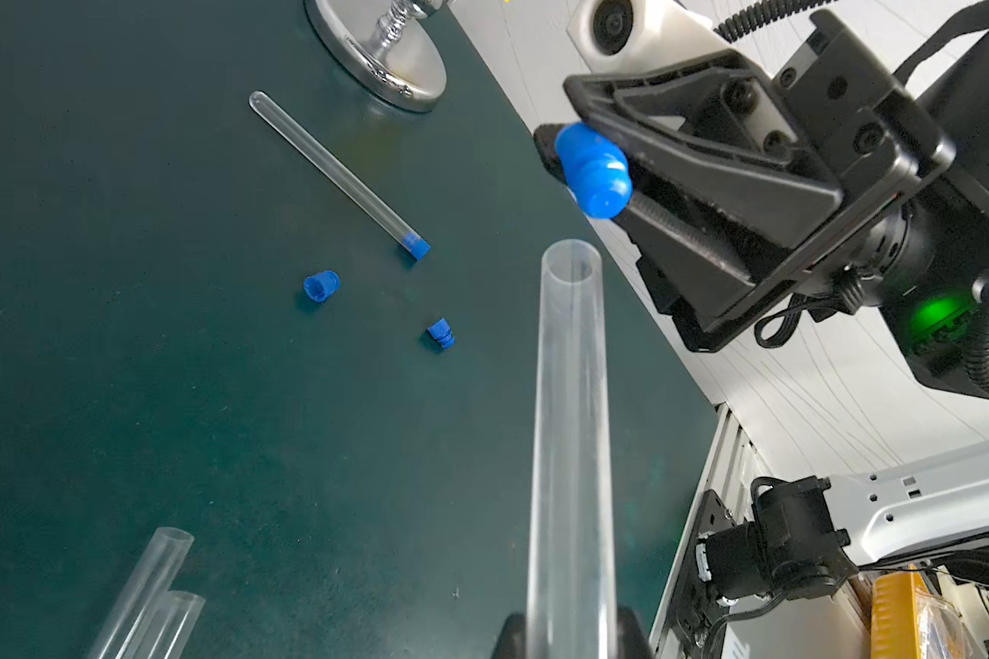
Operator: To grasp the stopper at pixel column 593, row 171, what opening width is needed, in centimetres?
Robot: about 1.6 centimetres
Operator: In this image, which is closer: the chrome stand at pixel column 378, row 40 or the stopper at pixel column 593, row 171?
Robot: the stopper
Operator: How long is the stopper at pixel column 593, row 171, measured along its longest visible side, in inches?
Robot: about 1.0 inches
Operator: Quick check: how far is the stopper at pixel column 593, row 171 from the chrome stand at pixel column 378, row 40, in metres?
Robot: about 0.490 metres
